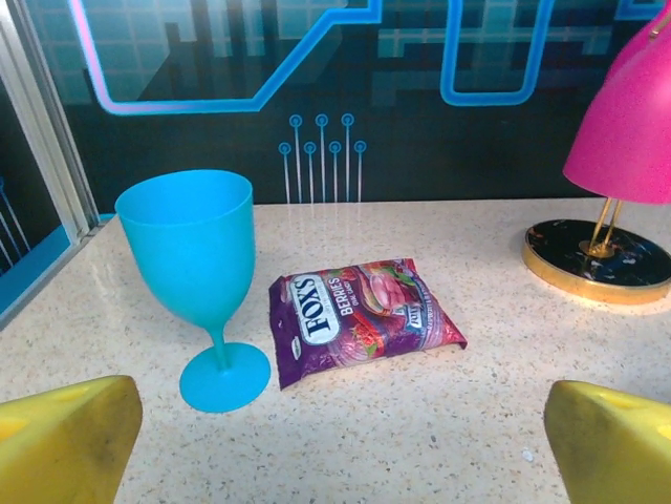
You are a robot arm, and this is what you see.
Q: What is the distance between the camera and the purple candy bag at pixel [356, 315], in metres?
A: 0.361 metres
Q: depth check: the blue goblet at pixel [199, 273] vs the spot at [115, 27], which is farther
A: the spot at [115, 27]
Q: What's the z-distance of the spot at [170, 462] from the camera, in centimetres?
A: 27.9 centimetres
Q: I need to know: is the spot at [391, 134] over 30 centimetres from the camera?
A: yes
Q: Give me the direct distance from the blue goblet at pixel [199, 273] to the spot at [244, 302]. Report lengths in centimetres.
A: 18.9 centimetres
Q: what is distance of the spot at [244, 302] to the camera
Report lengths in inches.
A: 16.9 inches
